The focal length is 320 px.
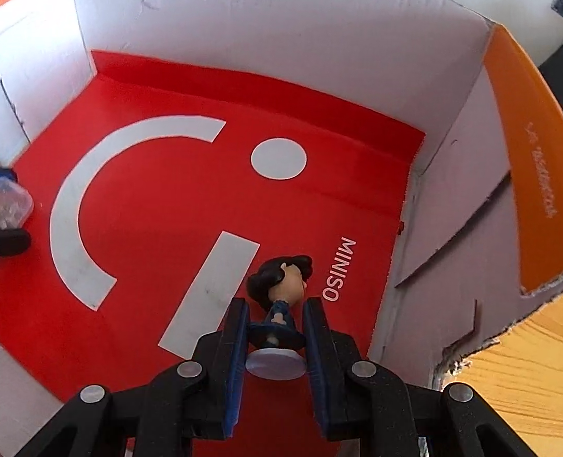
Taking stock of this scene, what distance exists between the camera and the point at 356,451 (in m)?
0.10

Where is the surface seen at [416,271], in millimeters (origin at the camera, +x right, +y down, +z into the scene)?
(62, 20, 137)

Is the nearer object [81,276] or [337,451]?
[337,451]

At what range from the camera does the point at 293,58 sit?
165 mm

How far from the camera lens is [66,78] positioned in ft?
0.63

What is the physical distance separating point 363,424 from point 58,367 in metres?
0.13

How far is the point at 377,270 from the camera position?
15.2 centimetres

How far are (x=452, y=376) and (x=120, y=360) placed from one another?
129 mm

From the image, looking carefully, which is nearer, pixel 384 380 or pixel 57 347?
pixel 384 380

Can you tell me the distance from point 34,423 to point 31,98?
0.21m

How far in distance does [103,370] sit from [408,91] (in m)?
0.20

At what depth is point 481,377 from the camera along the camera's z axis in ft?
0.43

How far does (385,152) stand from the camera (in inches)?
7.34

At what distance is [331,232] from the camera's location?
161 mm

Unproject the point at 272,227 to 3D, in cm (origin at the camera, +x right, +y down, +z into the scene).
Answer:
(-0.4, 0.0, 16.1)

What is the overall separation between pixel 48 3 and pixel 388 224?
272mm

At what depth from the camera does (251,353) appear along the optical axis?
4.04 inches

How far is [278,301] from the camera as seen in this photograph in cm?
11.5

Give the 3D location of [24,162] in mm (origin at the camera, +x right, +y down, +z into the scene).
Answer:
(-183, -47, 170)

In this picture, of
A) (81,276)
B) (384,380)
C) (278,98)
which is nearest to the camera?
(384,380)

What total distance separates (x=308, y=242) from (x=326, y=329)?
0.07 meters

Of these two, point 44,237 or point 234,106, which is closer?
point 44,237

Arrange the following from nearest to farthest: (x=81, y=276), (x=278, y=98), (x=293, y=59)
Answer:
1. (x=81, y=276)
2. (x=293, y=59)
3. (x=278, y=98)
